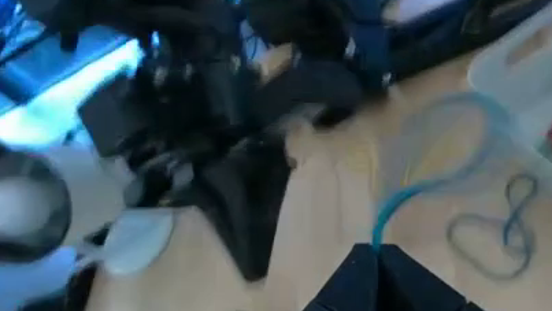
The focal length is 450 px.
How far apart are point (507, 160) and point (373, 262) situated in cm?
31.0

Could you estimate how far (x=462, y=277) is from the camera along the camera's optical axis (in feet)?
1.023

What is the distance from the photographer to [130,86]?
0.251 metres

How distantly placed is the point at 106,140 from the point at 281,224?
22.9 centimetres

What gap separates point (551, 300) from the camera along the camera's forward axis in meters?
0.266

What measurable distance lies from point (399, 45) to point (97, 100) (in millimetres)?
327

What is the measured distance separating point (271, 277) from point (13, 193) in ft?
0.795

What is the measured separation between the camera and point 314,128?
1.703 ft

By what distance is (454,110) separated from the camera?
41.3 centimetres

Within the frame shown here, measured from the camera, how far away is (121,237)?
0.572 meters

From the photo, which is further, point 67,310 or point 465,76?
point 67,310

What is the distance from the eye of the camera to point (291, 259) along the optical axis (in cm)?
42.1

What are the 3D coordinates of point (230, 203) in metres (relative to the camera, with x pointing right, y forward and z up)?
(-0.026, 0.275, -0.030)

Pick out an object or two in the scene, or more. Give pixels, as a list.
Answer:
- blue band (402, 196)

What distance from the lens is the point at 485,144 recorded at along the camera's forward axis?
0.370m

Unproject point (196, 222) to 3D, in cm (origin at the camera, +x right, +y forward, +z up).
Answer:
(-9.2, 54.0, -8.1)

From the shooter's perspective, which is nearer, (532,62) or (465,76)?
(532,62)

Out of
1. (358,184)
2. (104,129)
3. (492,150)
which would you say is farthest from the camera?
(358,184)
